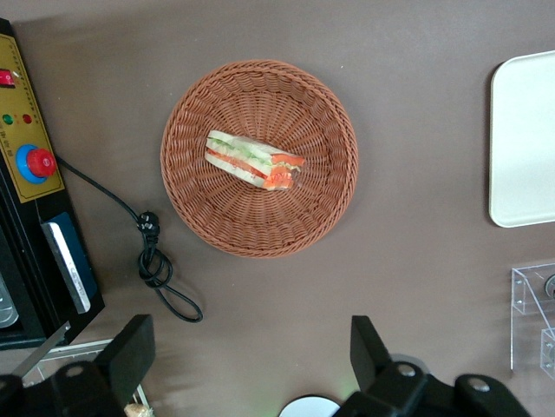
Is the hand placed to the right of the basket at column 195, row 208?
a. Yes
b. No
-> a
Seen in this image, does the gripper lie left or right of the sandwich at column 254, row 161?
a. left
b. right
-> b
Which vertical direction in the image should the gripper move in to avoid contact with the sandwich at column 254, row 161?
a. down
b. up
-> a
